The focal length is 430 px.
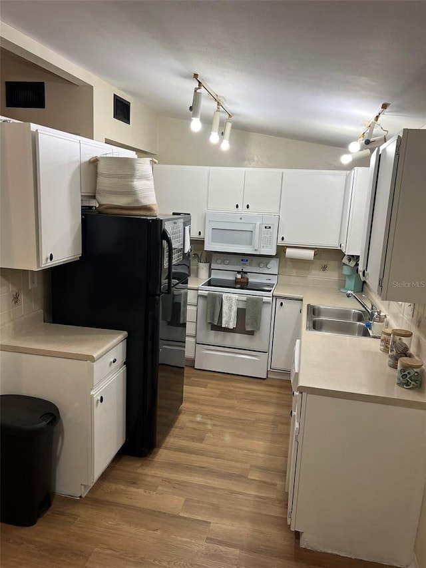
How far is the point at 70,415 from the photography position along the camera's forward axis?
235 cm

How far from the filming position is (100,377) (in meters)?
2.38

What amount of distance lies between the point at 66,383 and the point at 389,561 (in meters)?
1.87

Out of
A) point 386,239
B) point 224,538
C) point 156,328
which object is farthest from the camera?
point 156,328

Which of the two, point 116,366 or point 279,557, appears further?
point 116,366

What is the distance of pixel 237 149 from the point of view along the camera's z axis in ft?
15.2

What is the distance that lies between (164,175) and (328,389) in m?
3.14

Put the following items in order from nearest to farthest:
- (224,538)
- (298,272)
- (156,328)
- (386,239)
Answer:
(386,239), (224,538), (156,328), (298,272)

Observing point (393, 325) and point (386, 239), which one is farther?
point (393, 325)

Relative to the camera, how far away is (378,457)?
6.69 feet

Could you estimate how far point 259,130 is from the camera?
439 cm

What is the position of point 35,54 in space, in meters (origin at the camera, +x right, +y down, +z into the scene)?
(-1.05, -1.36, 2.54)

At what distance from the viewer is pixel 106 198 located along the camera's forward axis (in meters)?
2.60

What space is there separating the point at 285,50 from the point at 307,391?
1.52m

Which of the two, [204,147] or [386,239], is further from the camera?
[204,147]

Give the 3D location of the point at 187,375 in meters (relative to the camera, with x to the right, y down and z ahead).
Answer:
(-0.25, 0.90, 4.20)

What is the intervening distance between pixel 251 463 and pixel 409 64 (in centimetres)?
244

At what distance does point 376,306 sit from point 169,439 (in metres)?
1.93

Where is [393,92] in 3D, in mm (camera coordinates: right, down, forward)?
(853, -905, 2031)

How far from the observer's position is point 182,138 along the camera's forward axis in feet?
15.5

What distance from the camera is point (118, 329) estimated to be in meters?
2.70

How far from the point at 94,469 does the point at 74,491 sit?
0.64 ft

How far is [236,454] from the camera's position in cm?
296
